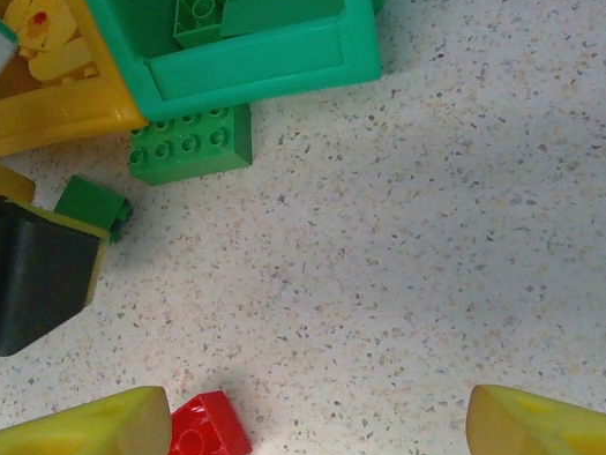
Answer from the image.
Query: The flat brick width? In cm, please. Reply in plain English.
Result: Best guess: 3.1 cm.
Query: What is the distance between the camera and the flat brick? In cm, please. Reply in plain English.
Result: About 22.8 cm from the camera.
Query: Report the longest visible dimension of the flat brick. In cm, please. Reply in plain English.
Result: It's 6.6 cm long.
